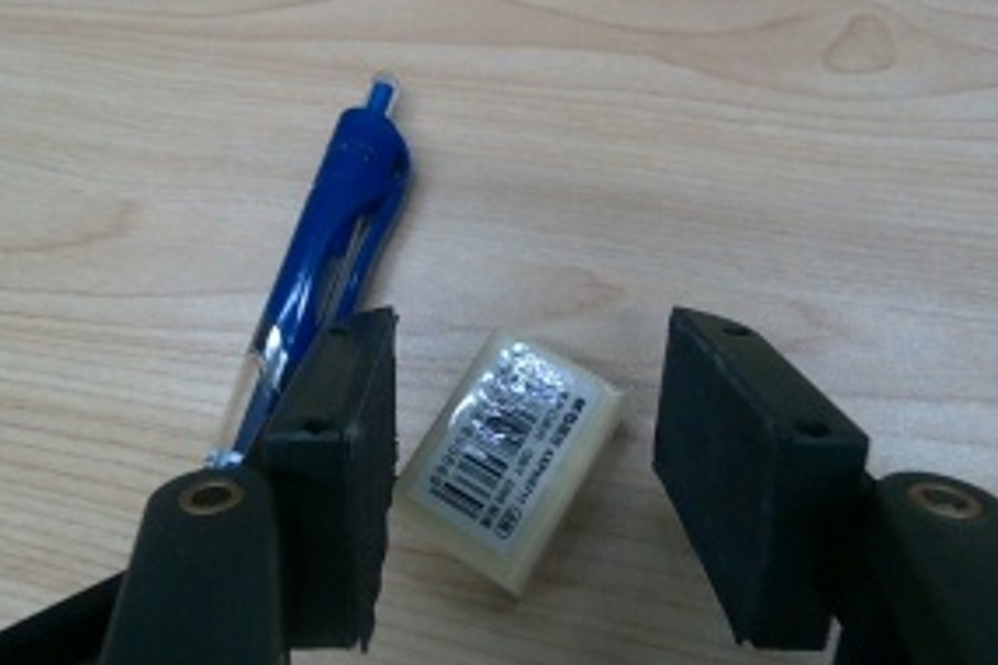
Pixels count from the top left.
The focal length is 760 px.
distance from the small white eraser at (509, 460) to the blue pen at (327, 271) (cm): 4.5
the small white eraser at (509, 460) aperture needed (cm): 2.2
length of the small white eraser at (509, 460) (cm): 3.1
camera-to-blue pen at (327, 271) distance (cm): 12.7
